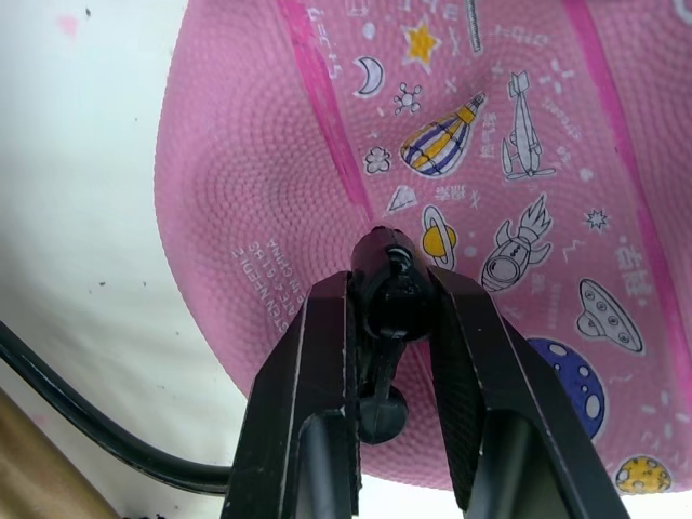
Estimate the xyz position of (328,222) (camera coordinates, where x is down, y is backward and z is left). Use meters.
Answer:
(-0.009, -0.109, 0.004)

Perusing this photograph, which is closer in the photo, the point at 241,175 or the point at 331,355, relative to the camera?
the point at 331,355

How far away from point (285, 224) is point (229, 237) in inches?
0.55

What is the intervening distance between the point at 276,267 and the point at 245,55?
48 mm

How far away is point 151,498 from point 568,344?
0.182 meters

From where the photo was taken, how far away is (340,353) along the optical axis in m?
0.068

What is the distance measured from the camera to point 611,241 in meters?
0.098

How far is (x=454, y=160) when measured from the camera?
10.6 cm

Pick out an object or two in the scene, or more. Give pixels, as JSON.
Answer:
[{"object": "needle", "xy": [380, 241]}]

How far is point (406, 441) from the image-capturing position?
9.7cm

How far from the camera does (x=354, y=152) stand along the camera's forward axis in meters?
0.105

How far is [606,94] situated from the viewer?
0.301 ft

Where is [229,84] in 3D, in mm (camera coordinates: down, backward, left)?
(-38, -93, 26)

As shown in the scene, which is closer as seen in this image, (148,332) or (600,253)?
(600,253)

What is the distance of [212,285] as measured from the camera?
0.332 feet

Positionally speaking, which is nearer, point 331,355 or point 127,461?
point 331,355

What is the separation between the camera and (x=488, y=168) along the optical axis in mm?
103

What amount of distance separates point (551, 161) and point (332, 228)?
0.179 ft
